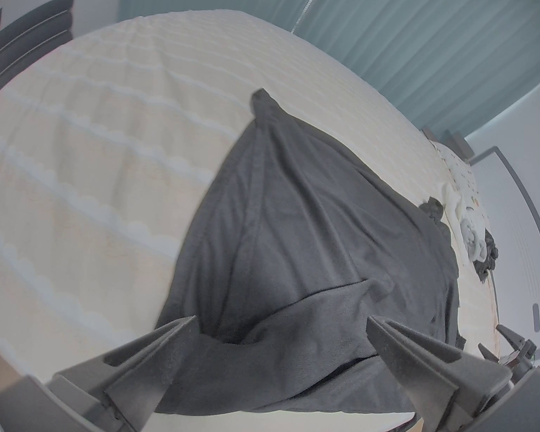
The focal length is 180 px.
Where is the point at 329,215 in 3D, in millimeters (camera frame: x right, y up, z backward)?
(71, 1, -211)

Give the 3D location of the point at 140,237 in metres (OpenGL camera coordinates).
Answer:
(-0.103, -0.015, -0.128)

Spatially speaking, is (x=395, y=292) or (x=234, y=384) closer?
(x=234, y=384)

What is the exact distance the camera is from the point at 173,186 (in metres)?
0.16

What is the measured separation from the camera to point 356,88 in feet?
2.12

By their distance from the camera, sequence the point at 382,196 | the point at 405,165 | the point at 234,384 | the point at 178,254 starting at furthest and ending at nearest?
the point at 405,165 → the point at 382,196 → the point at 178,254 → the point at 234,384

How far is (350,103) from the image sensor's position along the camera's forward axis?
47.6cm

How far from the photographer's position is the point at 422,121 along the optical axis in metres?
1.20

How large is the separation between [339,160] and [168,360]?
294 mm

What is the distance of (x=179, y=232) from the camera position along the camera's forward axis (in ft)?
0.47

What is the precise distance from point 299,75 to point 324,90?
0.08 metres

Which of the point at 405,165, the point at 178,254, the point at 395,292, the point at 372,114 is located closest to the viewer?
the point at 178,254

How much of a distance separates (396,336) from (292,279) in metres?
0.11

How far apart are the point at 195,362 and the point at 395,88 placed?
1.78 m

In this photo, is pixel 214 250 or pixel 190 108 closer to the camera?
pixel 214 250

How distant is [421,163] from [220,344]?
0.84 metres

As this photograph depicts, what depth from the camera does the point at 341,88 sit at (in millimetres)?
522

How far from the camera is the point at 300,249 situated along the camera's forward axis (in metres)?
0.18

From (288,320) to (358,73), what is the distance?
1.63 metres

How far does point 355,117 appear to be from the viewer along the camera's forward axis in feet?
1.41

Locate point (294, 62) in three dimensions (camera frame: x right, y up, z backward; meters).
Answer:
(0.067, 0.466, -0.462)

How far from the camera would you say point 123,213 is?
0.425 ft

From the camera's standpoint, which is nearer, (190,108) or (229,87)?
(190,108)
